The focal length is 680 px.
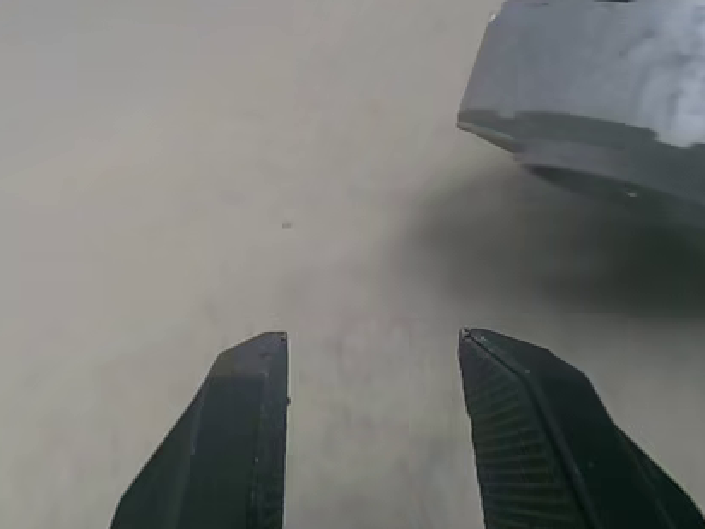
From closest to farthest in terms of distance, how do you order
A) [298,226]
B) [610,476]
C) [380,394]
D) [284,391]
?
[610,476] < [284,391] < [380,394] < [298,226]

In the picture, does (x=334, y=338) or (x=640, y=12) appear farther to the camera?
(x=334, y=338)

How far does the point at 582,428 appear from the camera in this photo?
2.83 inches

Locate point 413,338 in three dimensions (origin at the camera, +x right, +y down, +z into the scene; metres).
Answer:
(0.016, 0.020, 0.183)

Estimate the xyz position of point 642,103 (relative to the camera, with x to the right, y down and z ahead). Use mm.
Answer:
(53, -30, 130)

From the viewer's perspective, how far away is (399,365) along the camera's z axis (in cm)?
17.6

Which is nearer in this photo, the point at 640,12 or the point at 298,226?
the point at 640,12

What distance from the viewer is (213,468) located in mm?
65

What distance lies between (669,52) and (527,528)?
0.095 m

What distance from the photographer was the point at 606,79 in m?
0.133

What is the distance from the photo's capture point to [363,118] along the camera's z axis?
0.919 feet

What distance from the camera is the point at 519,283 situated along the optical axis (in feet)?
0.624

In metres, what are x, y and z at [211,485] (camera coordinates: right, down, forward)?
(-0.014, 0.021, 0.063)

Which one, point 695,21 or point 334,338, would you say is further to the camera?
point 334,338

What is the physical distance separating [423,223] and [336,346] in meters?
0.056

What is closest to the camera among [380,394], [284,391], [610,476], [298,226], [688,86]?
[610,476]

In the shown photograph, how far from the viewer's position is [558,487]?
2.66 inches

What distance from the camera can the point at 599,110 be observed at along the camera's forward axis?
13.3 centimetres

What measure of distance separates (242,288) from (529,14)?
11.3 centimetres

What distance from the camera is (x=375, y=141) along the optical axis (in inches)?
10.45

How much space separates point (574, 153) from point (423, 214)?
0.078 m

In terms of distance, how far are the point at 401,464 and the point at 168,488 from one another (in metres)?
0.091

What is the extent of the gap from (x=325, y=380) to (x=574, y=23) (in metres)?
0.101
